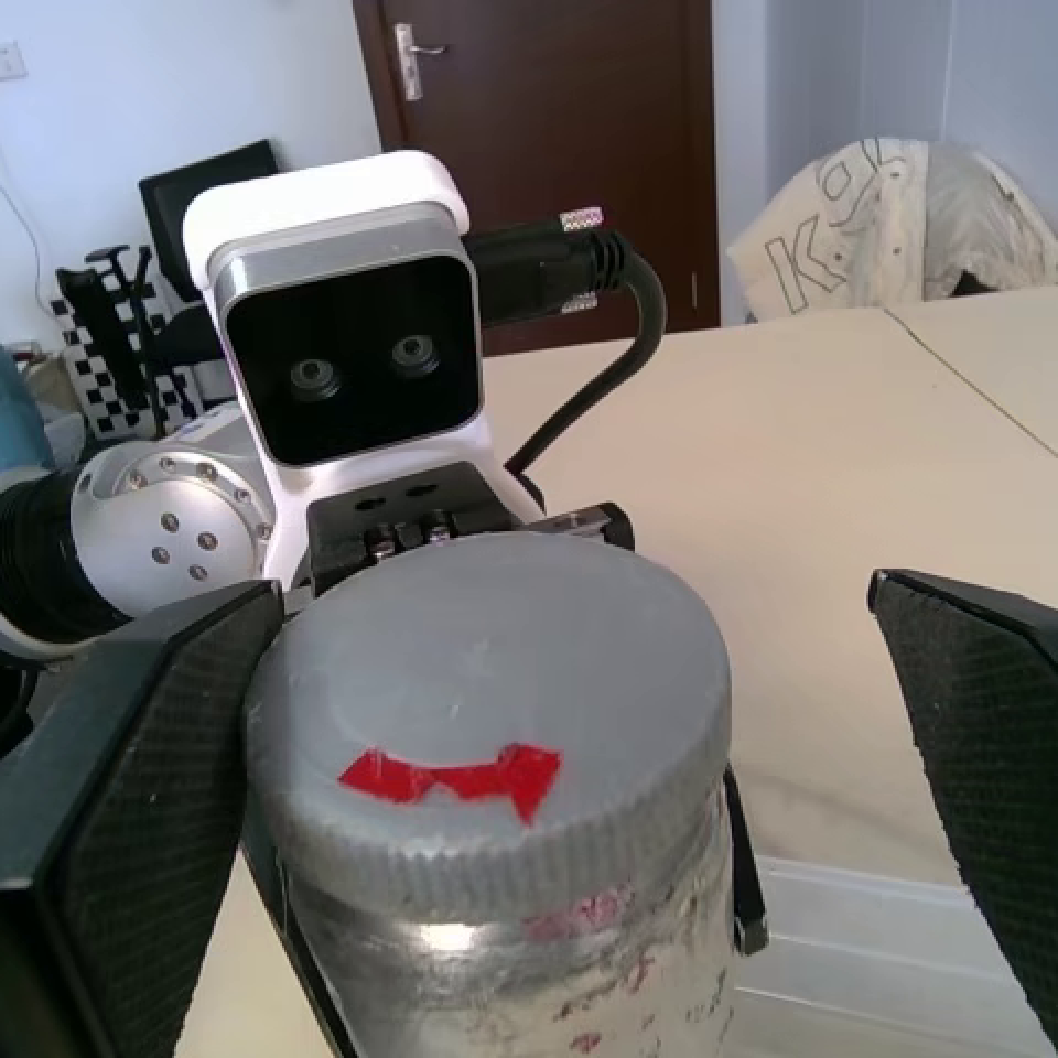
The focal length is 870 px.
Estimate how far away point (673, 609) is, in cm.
9.1
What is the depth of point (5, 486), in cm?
28.2
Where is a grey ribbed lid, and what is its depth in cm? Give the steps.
Pixel: (457, 651)
Opposite edges: (247, 727), (728, 727)
Apparent size = 728 − 247 = 481 px
Actual size ≈ 4.6 cm
Distance = focal length × actual size / apparent size = 870 × 4.6 / 481 = 8.3 cm
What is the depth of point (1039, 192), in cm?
107.8
